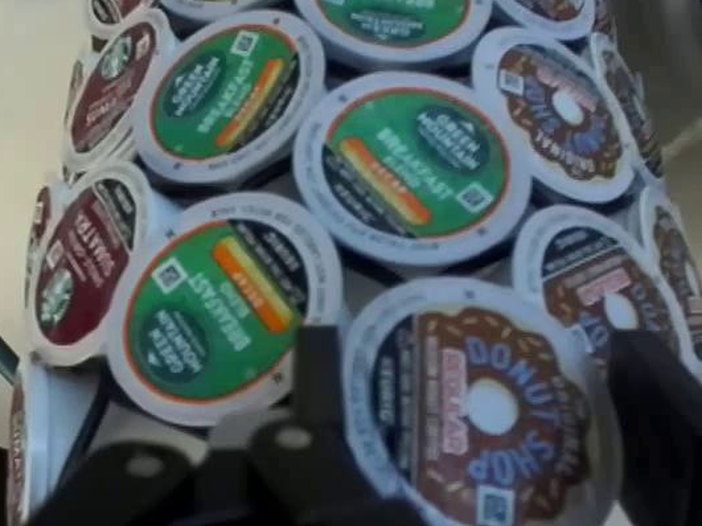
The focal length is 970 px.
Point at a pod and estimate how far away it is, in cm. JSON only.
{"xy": [475, 391], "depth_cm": 17.9}
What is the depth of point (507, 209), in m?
0.21
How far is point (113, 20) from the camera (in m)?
0.30
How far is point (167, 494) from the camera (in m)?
0.11
